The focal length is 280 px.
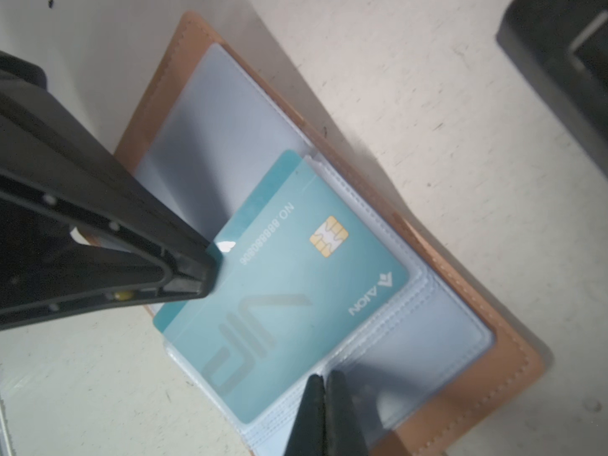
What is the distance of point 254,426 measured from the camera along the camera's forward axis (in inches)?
4.09

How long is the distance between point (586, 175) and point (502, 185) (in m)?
0.019

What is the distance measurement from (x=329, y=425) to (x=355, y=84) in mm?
99

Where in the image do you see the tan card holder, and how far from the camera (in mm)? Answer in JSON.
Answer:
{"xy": [512, 360], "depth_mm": 81}

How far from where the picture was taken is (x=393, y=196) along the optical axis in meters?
0.095

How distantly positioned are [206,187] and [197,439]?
104mm

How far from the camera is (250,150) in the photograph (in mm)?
106

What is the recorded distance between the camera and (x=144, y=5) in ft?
0.478

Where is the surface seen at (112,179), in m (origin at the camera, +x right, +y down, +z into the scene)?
(-0.065, -0.015, 0.095)

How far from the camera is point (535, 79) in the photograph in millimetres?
74

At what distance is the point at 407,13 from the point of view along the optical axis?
94mm

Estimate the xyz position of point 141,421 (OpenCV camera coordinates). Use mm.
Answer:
(-80, 89, 137)

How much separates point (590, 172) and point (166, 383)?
0.566 ft

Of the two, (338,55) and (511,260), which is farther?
(338,55)

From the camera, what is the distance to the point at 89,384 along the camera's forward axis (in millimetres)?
154

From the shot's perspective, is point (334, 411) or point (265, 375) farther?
point (265, 375)

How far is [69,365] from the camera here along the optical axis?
162mm
